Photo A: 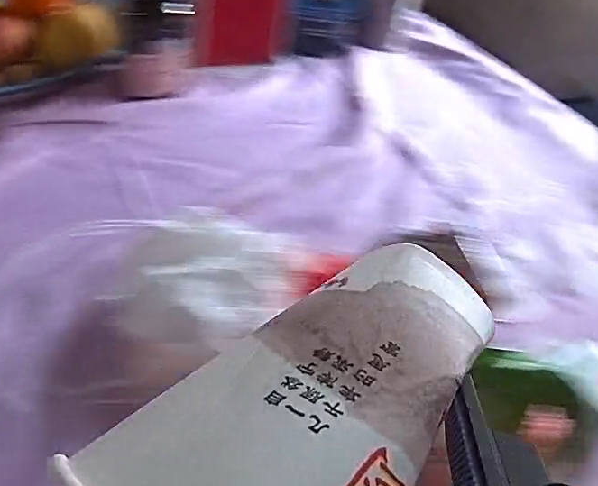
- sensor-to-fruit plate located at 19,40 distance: 18.2 in.
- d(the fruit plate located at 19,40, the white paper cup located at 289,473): 20.5 in.
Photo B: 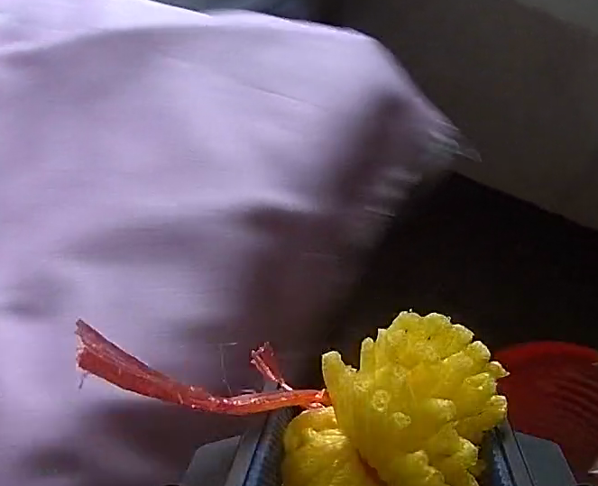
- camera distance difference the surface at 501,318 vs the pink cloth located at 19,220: 34.6 in.
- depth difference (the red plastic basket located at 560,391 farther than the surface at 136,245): 9.0 in.
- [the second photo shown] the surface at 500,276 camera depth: 45.4 in.
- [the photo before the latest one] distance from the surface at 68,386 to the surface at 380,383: 8.0 in.
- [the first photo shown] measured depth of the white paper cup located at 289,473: 3.2 in.
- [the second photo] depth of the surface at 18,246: 7.6 in.
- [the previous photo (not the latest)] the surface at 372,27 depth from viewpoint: 25.5 in.
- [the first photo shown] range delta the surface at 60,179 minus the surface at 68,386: 4.9 in.
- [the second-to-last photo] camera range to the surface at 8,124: 16.5 in.
